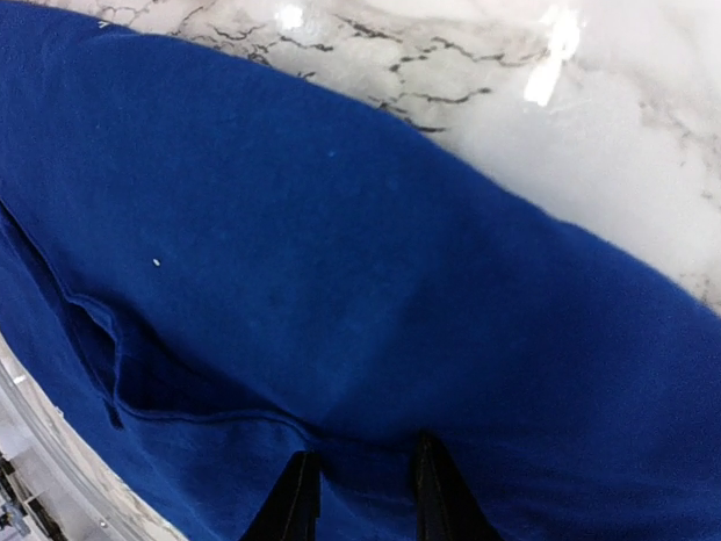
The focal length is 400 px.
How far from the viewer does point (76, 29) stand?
0.107m

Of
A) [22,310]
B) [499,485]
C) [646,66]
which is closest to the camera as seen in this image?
[646,66]

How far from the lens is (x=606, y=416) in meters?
0.076

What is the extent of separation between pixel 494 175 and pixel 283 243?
48 millimetres

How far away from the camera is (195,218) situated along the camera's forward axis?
9.8 centimetres

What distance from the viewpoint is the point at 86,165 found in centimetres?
11.7

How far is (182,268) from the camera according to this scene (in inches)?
4.14

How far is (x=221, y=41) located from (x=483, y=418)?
12.0 centimetres

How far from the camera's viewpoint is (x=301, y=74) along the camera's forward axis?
88 mm

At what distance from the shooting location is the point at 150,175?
102mm

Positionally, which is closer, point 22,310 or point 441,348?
point 441,348

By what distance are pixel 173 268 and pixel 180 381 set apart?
0.038 metres

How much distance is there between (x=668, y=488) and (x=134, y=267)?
171 mm

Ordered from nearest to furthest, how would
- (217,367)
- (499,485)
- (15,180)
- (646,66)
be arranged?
(646,66), (499,485), (217,367), (15,180)

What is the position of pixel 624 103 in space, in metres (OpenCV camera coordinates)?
(0.053, -0.033, 0.064)

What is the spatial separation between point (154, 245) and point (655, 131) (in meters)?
0.131

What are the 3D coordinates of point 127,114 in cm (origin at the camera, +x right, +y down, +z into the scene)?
(-7.0, -4.7, 10.0)

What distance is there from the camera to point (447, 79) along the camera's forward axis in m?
0.077

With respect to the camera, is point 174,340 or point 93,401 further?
point 93,401

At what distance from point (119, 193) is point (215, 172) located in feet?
0.154

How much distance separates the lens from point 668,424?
0.228ft

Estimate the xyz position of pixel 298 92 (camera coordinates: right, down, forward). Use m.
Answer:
(-0.013, -0.038, 0.080)

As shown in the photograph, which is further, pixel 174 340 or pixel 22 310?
pixel 22 310
